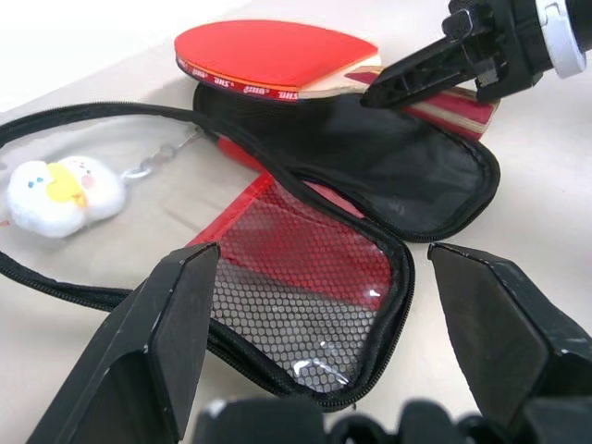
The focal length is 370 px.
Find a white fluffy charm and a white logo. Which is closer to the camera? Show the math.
White fluffy charm: at (67, 194), depth ≈ 20.8 cm
White logo: at (289, 96), depth ≈ 24.4 cm
Compare the depths: 20.8 < 24.4
Answer: white fluffy charm
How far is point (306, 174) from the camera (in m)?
0.25
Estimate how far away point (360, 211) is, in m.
0.23
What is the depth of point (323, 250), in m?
0.21
